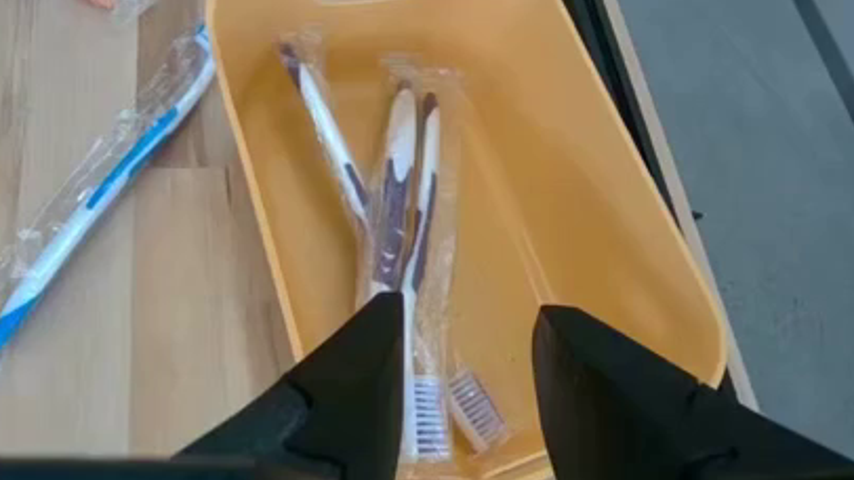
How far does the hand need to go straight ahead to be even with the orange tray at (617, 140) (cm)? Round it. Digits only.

16

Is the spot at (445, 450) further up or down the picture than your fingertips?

down

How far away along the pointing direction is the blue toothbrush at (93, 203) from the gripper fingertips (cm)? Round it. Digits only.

16

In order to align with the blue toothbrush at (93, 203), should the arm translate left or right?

left

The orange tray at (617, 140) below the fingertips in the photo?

no

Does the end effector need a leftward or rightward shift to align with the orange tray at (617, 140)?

right

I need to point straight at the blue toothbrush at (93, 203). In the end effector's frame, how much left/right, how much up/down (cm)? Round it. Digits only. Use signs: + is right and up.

-14, -4

